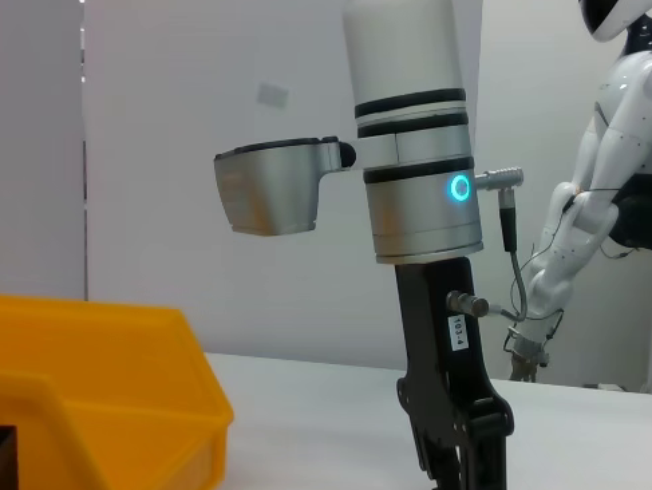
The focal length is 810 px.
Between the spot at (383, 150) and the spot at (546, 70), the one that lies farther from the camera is the spot at (546, 70).
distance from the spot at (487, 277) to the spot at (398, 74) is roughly 2172 mm
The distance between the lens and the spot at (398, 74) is 408 mm.
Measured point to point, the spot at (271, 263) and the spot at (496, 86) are 1807 mm apart.
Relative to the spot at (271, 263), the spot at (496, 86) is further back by 1639 mm.
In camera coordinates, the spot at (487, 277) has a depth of 2522 mm.
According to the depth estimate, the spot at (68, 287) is 849 mm from the camera.
